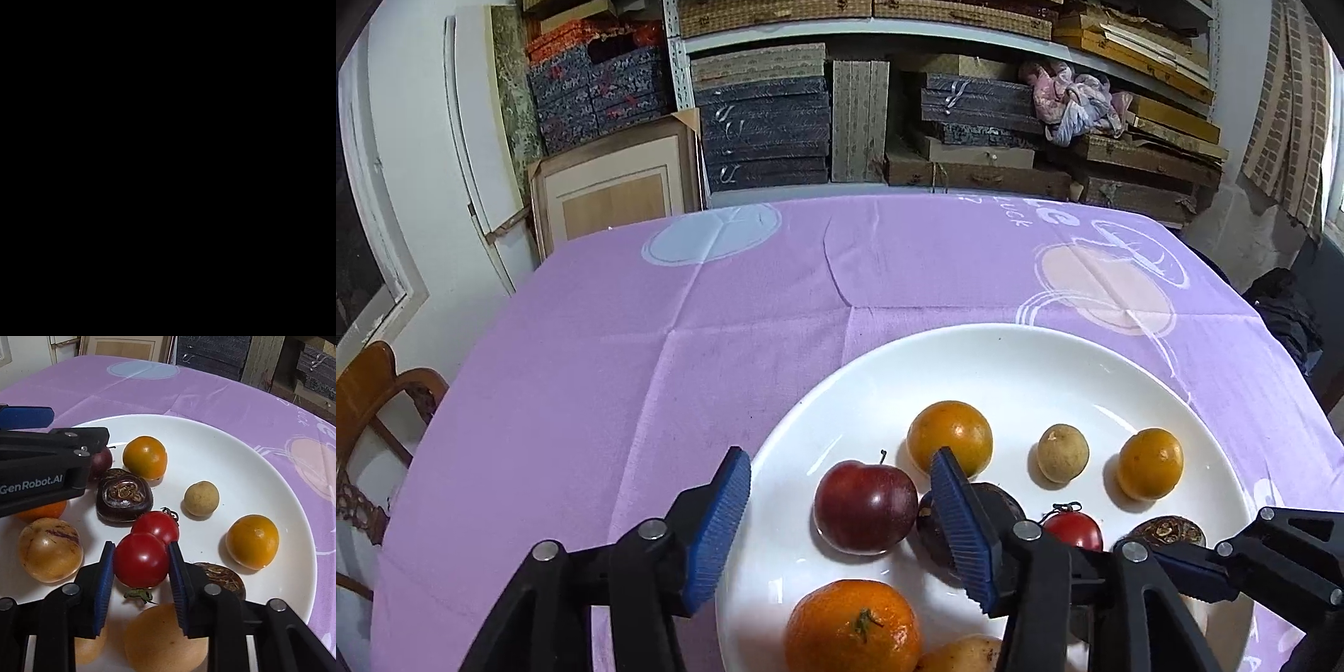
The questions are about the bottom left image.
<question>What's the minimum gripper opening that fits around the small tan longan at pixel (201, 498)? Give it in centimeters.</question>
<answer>2.7 cm</answer>
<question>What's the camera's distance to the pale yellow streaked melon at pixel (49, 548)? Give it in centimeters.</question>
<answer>11.8 cm</answer>
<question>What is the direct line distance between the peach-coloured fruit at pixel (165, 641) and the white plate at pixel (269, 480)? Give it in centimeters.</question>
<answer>15.4 cm</answer>
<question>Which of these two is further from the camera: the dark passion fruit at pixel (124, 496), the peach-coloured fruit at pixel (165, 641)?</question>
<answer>the dark passion fruit</answer>
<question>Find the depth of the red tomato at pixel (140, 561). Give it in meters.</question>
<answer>0.104 m</answer>
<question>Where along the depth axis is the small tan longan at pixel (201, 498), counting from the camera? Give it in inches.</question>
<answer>6.3 in</answer>
